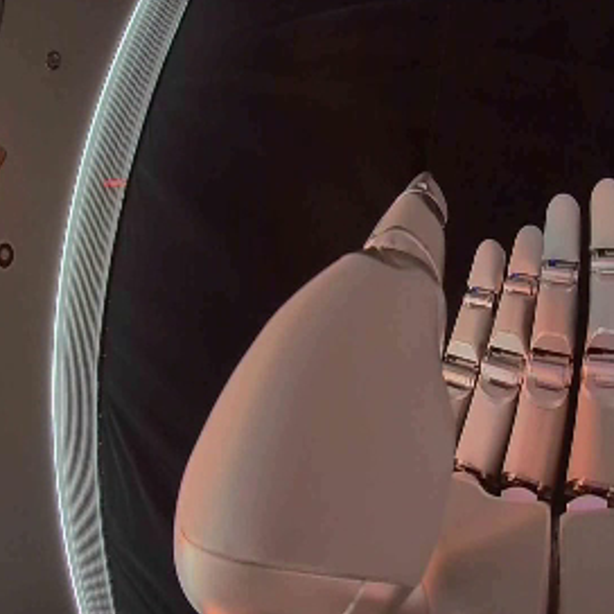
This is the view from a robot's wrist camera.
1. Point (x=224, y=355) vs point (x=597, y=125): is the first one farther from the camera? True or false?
true
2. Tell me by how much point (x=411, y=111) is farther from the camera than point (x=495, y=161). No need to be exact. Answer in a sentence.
Measured from the camera, point (x=411, y=111) sits behind point (x=495, y=161) by 0.09 m.
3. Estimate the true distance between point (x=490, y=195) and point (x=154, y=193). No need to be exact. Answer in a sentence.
distance from point (x=490, y=195) to point (x=154, y=193) is roughly 0.98 m
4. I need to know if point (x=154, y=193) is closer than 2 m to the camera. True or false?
true
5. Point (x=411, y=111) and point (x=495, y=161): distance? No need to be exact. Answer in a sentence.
The distance of point (x=411, y=111) from point (x=495, y=161) is about 0.19 m.
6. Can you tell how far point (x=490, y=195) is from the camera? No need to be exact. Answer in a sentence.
The camera sees point (x=490, y=195) at a depth of 0.47 m.
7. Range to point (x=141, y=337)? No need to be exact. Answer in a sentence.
Point (x=141, y=337) sits 0.92 m from the camera.
